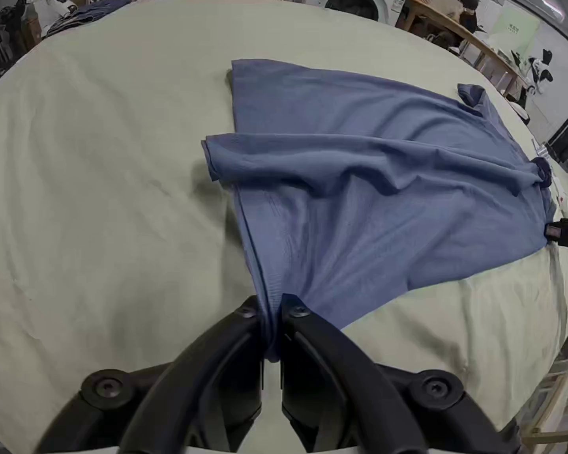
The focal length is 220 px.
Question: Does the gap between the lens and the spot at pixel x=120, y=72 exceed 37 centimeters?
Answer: No

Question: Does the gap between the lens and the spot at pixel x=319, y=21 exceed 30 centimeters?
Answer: Yes

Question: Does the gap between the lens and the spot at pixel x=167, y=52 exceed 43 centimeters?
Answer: No

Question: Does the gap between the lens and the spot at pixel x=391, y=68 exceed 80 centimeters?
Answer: No

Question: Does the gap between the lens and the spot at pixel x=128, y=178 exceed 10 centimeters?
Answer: Yes

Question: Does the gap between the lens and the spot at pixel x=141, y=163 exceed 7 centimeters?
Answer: Yes

